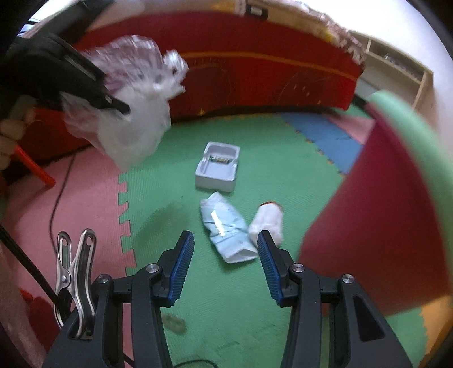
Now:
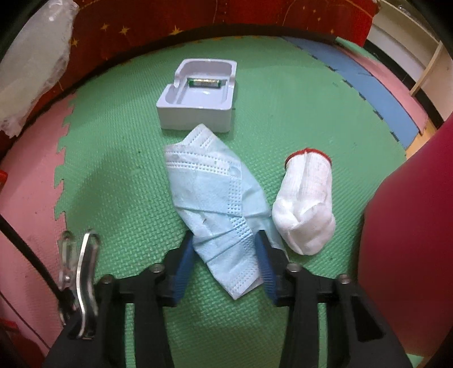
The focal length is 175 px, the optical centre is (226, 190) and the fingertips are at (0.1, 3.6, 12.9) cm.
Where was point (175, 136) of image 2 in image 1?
[203, 191]
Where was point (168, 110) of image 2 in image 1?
[199, 177]
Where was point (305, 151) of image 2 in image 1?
[268, 202]
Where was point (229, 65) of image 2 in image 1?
[234, 150]
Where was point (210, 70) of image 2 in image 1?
[223, 152]
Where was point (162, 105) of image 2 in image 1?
[196, 173]
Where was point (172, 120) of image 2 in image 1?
[201, 182]
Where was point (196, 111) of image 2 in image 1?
[214, 180]
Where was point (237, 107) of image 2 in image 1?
[237, 177]
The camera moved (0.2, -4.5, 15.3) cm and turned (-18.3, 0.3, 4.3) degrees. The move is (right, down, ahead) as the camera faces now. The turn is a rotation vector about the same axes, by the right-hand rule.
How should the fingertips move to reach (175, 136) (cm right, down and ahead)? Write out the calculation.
Same point in image 1: (203, 191)
Lens distortion: too large to triangulate
Estimated depth ≈ 17.2 cm
Right of the camera ≈ -5.4 cm
Down from the camera ≈ -5.6 cm
Offset = (right, down, depth) − fingertips = (-5.4, -5.6, 17.2) − (0.1, 3.6, 12.9) = (-5.5, -9.2, 4.3) cm
Between the fingers? no
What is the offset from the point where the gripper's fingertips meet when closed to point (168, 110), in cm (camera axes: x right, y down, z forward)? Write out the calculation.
Same point in image 1: (199, 177)
Lens distortion: too large to triangulate
Estimated depth ≈ 15.4 cm
Right of the camera ≈ -5.8 cm
Down from the camera ≈ -7.9 cm
Offset = (right, down, depth) − fingertips = (-5.8, -7.9, 15.4) − (0.1, 3.6, 12.9) = (-5.9, -11.5, 2.5) cm
Between the fingers? no
